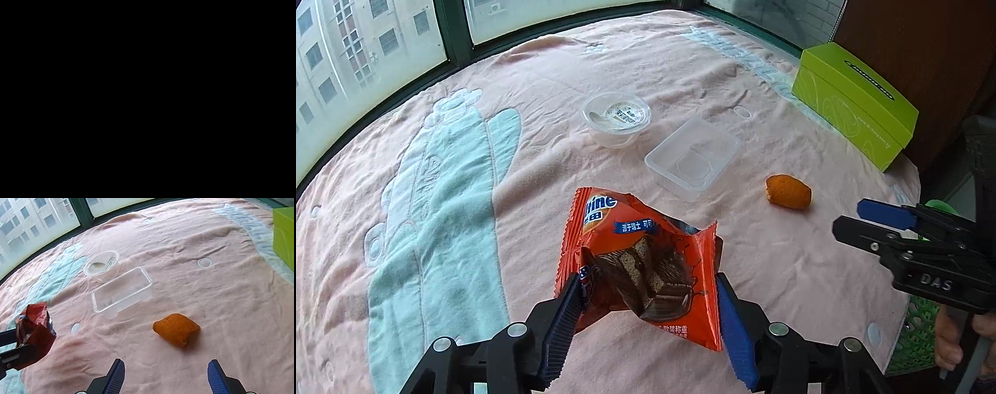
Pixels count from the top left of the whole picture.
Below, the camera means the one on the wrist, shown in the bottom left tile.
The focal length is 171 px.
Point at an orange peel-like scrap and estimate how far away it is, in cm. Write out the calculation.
Location: (177, 330)
Endpoints: (162, 318), (192, 340)
Span in pixels = √((192 - 162)² + (340 - 318)²) = 37 px
Physical span ≈ 4.2 cm
Depth = focal length · physical span / span in pixels = 171 · 4.2 / 37 = 19.4 cm
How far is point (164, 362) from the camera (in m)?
0.18
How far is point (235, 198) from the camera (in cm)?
45.0
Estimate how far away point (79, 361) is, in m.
0.20
